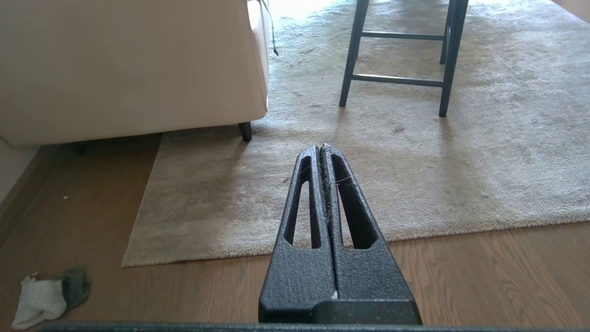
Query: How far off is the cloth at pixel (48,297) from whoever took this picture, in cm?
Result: The camera is separated from the cloth at pixel (48,297) by 73.1 cm.
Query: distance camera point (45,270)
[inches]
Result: In camera coordinates, point (45,270) has a depth of 33.1 in.
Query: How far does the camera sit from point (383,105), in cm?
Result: Point (383,105) appears at a camera distance of 115.5 cm.
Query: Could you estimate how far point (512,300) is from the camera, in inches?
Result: The camera sees point (512,300) at a depth of 27.0 in.
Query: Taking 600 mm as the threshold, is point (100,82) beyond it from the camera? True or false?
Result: true
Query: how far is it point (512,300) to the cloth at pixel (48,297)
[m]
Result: From point (512,300) to the cloth at pixel (48,297) it is 1.116 m.
